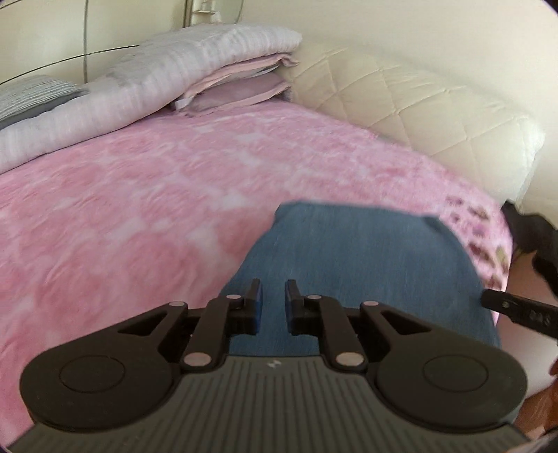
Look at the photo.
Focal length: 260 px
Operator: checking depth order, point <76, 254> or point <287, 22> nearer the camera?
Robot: point <76, 254>
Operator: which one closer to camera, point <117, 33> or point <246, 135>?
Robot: point <246, 135>
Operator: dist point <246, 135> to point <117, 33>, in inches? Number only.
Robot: 66.1
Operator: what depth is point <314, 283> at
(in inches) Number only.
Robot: 7.7
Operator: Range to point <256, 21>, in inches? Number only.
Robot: 44.9
